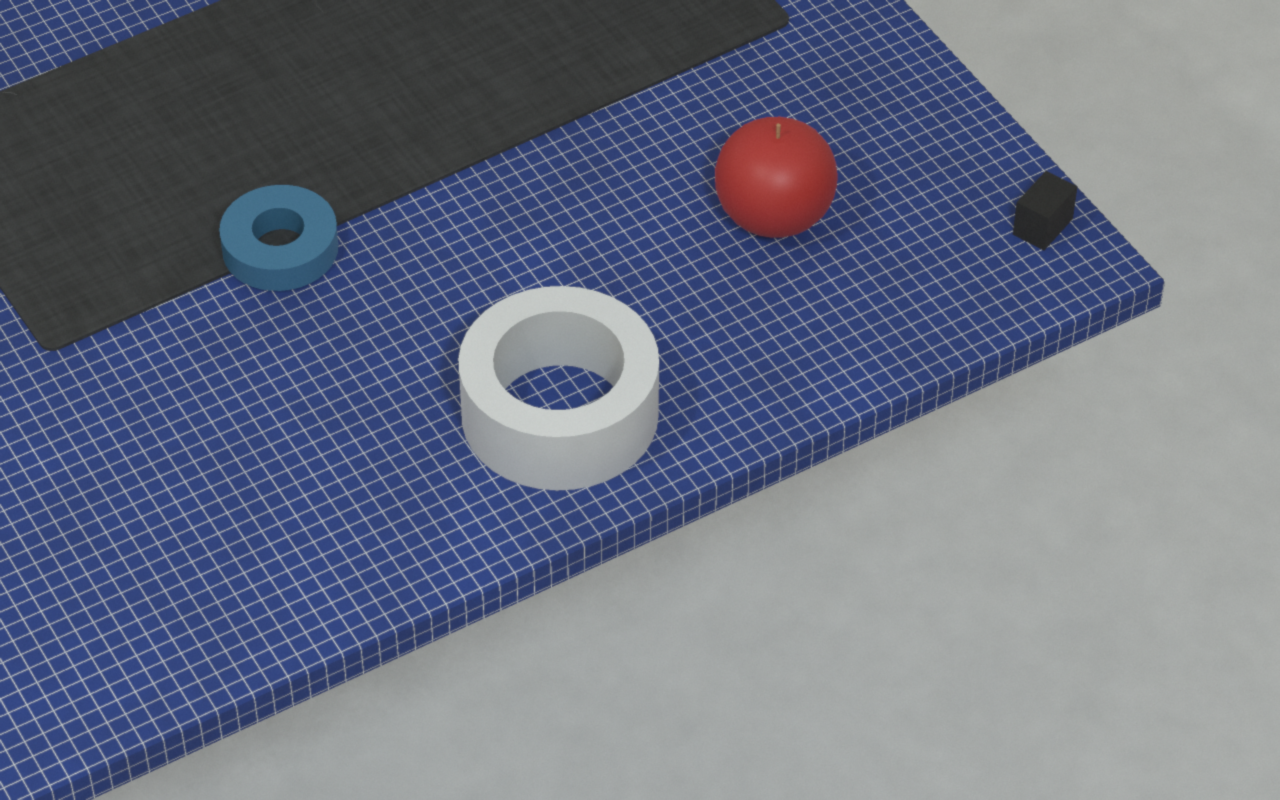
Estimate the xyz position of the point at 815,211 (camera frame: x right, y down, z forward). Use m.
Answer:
(0.106, -0.114, 2.090)

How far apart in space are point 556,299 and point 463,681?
33.80 inches

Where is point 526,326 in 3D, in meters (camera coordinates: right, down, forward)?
(-0.066, -0.043, 2.021)

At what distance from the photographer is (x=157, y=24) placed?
88.43 inches

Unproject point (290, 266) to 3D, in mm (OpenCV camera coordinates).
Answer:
(-210, -80, 2077)

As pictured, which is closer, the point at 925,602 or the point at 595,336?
the point at 595,336

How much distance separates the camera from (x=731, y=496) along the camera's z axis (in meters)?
2.013

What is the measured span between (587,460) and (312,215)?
0.259 m

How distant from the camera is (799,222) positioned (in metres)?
2.090

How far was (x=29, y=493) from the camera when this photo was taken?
1991 mm

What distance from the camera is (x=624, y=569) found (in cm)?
290.3

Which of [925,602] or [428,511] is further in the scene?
[925,602]

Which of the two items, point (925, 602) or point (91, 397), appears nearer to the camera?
point (91, 397)

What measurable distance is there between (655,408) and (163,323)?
308 mm

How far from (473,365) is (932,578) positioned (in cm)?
98.3

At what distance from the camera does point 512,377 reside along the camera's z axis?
2.044 metres

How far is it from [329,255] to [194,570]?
0.240 meters

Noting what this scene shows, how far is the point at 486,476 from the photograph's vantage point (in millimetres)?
2000

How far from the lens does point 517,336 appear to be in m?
2.022

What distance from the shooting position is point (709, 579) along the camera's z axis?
9.503 ft

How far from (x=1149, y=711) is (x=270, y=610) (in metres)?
1.081
